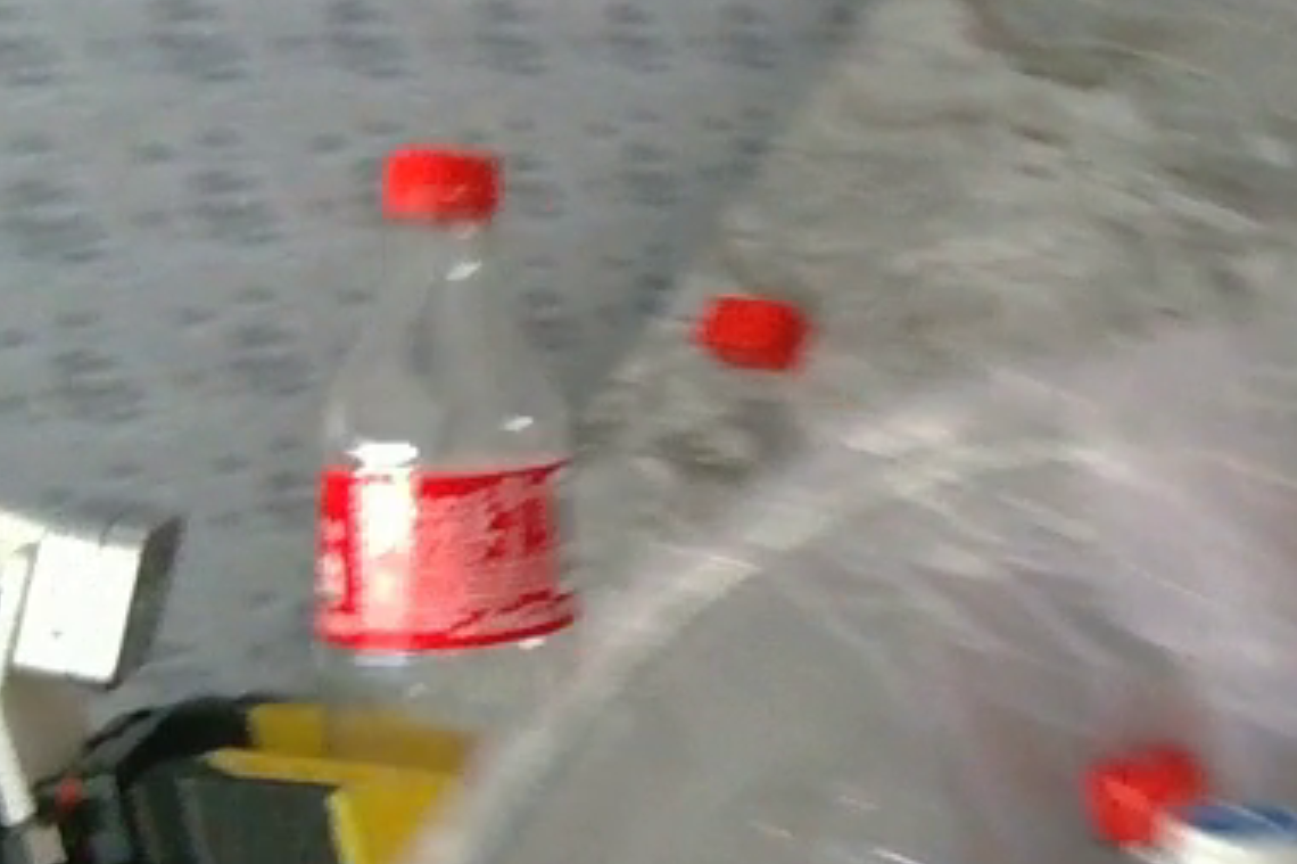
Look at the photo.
Q1. Sweeping sideways from the photo's centre, which direction gets you to the edge without ever passing the red-capped bottle near (x=448, y=432), right or left?
A1. right

Q2. Suppose a camera move to centre the red-capped bottle near (x=448, y=432) is too large. Which side of centre will the red-capped bottle near (x=448, y=432) end up on, left or right?
A2. right

